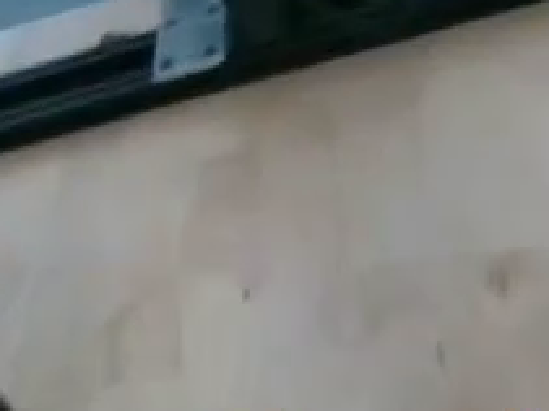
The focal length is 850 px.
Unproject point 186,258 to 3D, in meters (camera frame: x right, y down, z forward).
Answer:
(-0.049, 0.031, 0.476)

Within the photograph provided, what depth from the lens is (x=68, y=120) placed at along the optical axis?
60.3cm

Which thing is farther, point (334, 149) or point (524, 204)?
point (334, 149)

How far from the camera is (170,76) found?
1.898 feet

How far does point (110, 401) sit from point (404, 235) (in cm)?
17.2

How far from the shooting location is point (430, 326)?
0.39 metres

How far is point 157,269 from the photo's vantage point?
0.48 metres

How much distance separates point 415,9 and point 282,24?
0.09 metres

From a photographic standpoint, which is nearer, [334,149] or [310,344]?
[310,344]

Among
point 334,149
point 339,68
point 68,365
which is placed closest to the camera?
point 68,365

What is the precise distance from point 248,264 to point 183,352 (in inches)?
2.46

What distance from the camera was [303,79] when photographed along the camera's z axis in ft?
1.87

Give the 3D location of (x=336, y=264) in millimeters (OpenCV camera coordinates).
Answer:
(33, 31, 436)

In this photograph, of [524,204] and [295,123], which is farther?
[295,123]

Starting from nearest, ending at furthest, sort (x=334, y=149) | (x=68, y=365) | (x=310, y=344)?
1. (x=310, y=344)
2. (x=68, y=365)
3. (x=334, y=149)

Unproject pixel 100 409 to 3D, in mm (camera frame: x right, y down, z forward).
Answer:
(-86, 102, 414)

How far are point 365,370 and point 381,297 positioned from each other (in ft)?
0.14

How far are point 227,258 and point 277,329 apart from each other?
0.06m

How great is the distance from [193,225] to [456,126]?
0.531 ft

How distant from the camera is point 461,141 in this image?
1.562 ft

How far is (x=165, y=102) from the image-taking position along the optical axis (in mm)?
593

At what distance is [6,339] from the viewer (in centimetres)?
47.3

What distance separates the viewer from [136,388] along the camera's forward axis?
41.7cm
